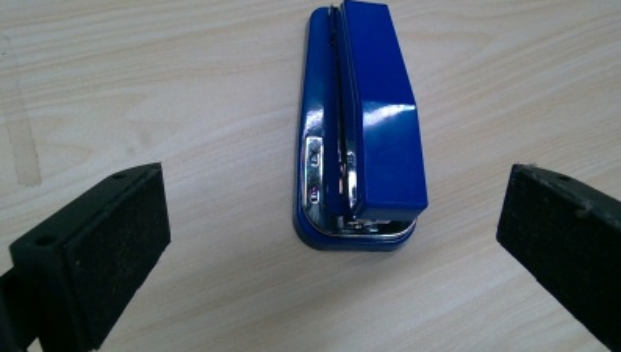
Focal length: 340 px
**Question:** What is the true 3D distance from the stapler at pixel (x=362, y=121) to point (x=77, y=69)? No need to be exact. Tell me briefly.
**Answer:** Looks like 15 centimetres.

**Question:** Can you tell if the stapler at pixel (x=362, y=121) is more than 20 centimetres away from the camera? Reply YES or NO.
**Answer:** NO

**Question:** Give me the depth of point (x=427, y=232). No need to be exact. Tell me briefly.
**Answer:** It's roughly 17 centimetres from the lens.

